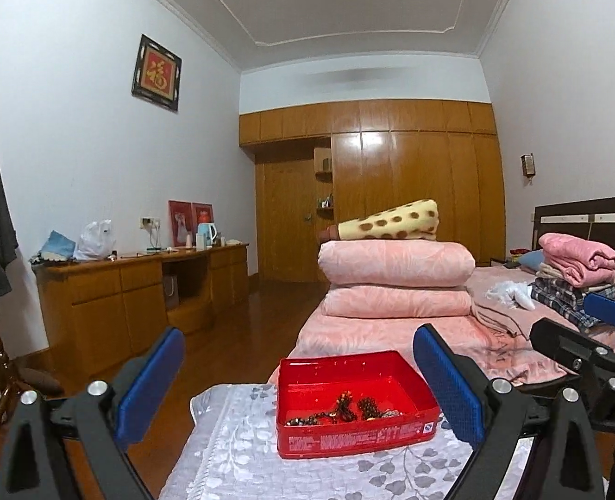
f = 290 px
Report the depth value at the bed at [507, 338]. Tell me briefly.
About 79.8 cm from the camera.

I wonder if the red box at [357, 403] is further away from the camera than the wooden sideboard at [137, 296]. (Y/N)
N

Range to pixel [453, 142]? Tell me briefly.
It's about 312.3 cm away.

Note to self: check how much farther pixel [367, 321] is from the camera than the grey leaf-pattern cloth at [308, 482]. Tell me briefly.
Approximately 80.2 cm.

